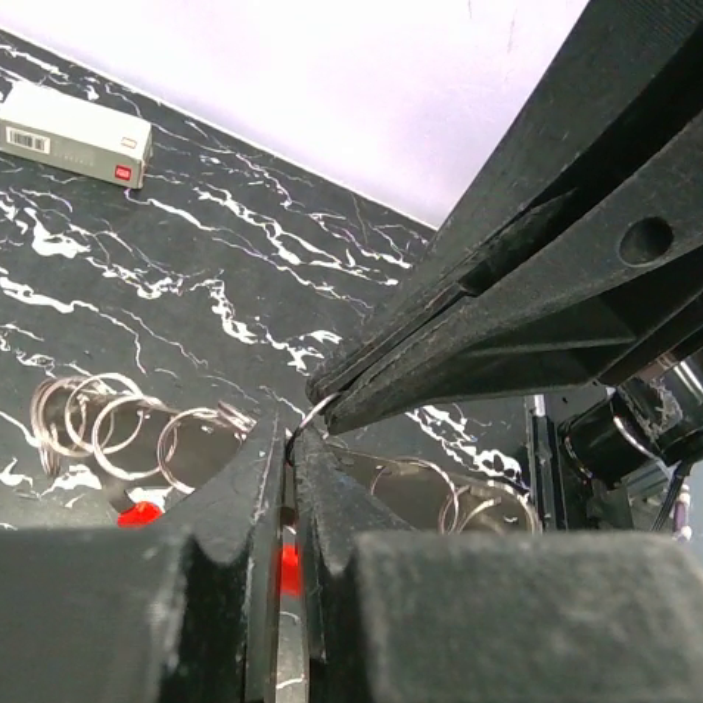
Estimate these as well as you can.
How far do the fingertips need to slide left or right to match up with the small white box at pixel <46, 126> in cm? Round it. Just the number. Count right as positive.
-20
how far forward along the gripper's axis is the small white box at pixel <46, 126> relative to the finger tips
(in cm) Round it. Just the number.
34
